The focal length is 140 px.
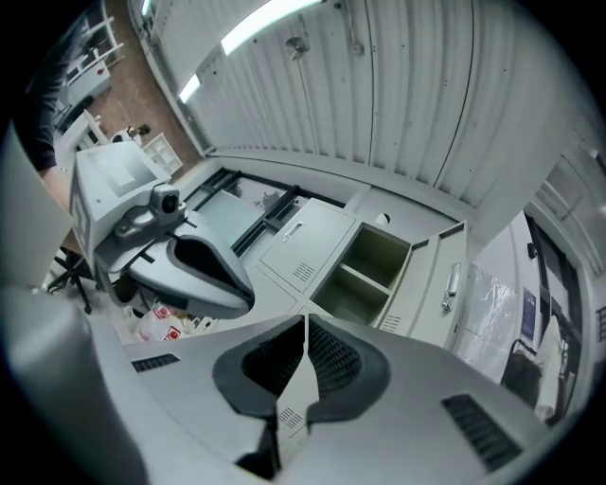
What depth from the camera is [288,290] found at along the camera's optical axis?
1.789ft

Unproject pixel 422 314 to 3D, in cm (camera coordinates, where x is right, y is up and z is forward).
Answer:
(30.3, -18.7, 28.9)

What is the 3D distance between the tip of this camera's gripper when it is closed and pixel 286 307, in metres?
0.451

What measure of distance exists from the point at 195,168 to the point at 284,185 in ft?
11.711

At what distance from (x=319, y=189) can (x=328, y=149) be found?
548mm

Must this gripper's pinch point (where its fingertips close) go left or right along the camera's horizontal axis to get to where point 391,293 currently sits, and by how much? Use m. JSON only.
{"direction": "right", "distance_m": 0.319}

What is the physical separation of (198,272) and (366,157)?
1814 mm

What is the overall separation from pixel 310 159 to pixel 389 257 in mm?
1712

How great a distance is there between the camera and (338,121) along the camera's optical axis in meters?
1.258

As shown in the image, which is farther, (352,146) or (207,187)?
(207,187)

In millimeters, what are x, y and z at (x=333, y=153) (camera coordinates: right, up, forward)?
(358, 1140, 1653)

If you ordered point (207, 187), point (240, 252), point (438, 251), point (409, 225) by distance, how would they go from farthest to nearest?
point (207, 187) > point (240, 252) > point (409, 225) > point (438, 251)

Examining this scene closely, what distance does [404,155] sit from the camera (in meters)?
1.118

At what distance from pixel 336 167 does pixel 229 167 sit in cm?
307.6

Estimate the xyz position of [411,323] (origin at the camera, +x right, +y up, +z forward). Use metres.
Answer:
(0.282, -0.215, 0.304)

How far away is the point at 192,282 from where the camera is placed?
0.091 m

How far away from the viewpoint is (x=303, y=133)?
1639mm

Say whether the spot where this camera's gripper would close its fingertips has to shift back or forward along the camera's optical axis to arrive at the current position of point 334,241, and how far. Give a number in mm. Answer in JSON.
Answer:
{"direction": "forward", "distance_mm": 517}

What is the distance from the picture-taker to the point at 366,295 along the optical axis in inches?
27.06

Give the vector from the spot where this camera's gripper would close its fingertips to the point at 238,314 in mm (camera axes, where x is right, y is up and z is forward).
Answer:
(-50, -7, 1)

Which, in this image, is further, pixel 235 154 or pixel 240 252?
pixel 235 154

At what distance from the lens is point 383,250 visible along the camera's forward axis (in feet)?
2.298

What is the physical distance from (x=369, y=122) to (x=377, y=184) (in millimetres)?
630

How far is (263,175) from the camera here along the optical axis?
256.9 cm

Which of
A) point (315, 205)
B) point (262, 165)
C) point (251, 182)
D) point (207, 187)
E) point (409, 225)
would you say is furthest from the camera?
point (207, 187)

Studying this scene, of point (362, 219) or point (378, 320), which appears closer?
point (378, 320)

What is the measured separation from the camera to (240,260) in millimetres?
1755
